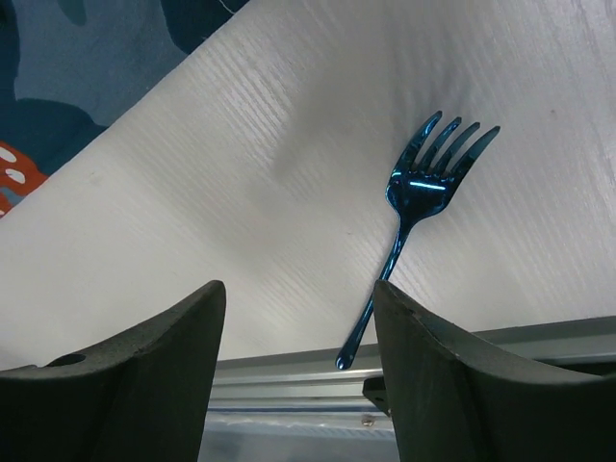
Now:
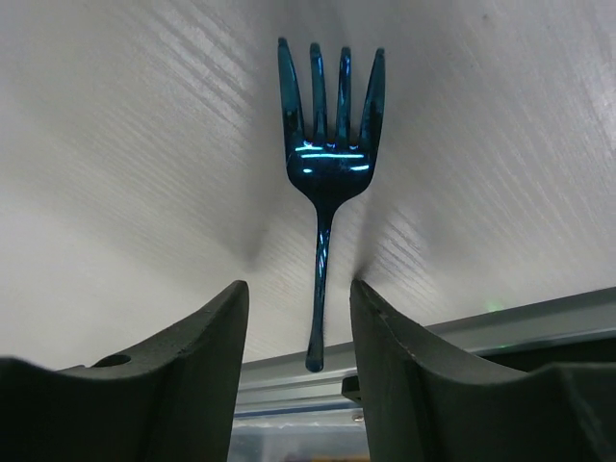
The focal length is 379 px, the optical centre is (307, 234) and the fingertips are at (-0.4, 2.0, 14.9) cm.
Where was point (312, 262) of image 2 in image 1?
[379, 266]
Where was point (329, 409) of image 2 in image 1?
[340, 411]
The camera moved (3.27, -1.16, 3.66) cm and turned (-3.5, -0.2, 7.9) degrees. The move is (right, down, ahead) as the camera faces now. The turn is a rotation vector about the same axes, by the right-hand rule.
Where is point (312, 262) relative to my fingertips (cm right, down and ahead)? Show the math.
In image 1: (379, 266)
Lens distortion: small
Without the rotation = (379, 266) rotated by (3.5, 0.2, -7.9) degrees = (382, 233)
Parallax in x = 382 − 312 = 70 px
Pixels from centre = 382 − 307 = 75 px
Depth = (focal length × move right − pixels from centre × move ahead) / parallax = (379 × 3.27 − 75 × 3.66) / 70 = (1239.33 − 274.5) / 70 = 964.83 / 70 = 13.8 cm
Right of the camera = (x − centre x) × depth / focal length = (312 − 307) × 13.8 / 379 = 0.2 cm
Down from the camera = (y − centre y) × depth / focal length = (262 − 234) × 13.8 / 379 = 1.0 cm
Offset = (right, down, depth) − fingertips = (0.2, 1.0, 13.8) − (-0.4, 2.0, 14.9) = (0.6, -1.0, -1.1) cm
Would closing now pinch that exact spot? maybe
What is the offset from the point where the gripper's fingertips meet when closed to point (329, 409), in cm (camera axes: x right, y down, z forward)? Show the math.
In image 1: (340, 411)
Lens distortion: small
Without the rotation = (340, 411) rotated by (3.5, 0.2, -7.9) degrees = (362, 378)
Parallax in x = 362 − 329 = 33 px
Pixels from centre = 362 − 307 = 55 px
Depth = (focal length × move right − pixels from centre × move ahead) / parallax = (379 × 3.27 − 55 × 3.66) / 33 = (1239.33 − 201.3) / 33 = 1038.03 / 33 = 31.5 cm
Right of the camera ≈ 1.8 cm
Down from the camera ≈ 14.7 cm
Offset = (right, down, depth) − fingertips = (1.8, 14.7, 31.5) − (-0.4, 2.0, 14.9) = (2.2, 12.7, 16.6) cm
Would closing now pinch that exact spot? no
